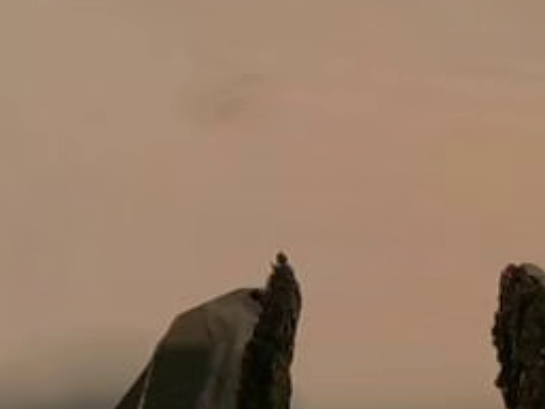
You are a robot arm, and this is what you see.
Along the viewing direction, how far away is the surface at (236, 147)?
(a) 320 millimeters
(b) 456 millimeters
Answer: a
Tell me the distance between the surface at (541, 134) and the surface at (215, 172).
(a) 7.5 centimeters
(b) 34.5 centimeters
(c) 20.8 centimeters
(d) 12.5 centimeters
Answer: d
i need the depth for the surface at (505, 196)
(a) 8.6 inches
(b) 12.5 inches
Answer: b
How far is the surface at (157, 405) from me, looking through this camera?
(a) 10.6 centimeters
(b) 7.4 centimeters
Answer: b
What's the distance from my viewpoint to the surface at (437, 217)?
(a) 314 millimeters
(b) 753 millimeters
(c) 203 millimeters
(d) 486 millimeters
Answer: a
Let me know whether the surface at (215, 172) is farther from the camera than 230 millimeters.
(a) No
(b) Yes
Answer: b
